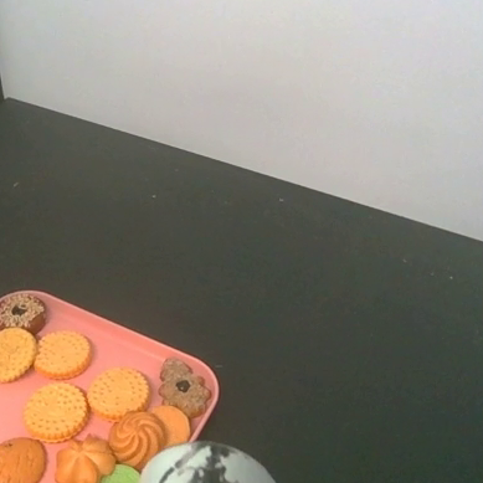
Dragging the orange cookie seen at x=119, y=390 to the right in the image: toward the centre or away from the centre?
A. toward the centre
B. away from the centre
A.

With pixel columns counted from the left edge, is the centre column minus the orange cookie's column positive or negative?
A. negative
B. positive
B.

